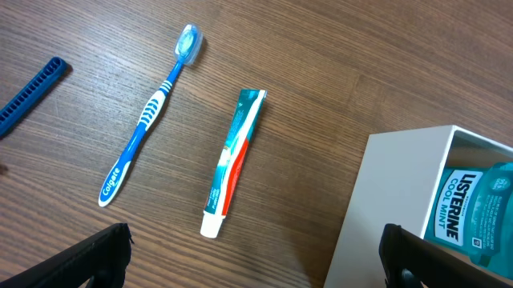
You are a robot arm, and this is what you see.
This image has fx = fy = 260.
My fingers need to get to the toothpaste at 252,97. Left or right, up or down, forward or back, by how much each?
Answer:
4 mm left / 4 mm up / 170 mm forward.
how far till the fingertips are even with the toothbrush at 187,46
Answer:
177 mm.
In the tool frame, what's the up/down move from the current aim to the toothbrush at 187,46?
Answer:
49 mm up.
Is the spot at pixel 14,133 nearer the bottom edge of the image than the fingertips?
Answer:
No.
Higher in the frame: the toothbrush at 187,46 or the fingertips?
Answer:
The toothbrush at 187,46.
